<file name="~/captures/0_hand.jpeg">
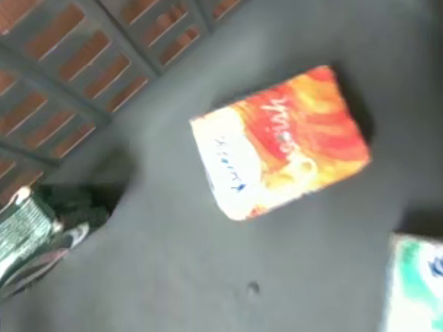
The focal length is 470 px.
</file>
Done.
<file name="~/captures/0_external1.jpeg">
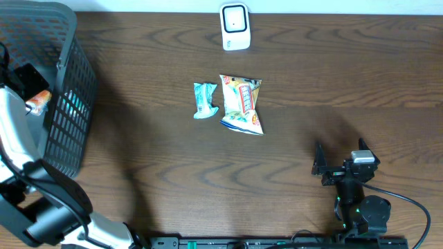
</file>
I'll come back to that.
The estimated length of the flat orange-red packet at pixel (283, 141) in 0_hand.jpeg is 3 inches.
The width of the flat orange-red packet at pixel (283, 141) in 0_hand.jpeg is 2 inches.
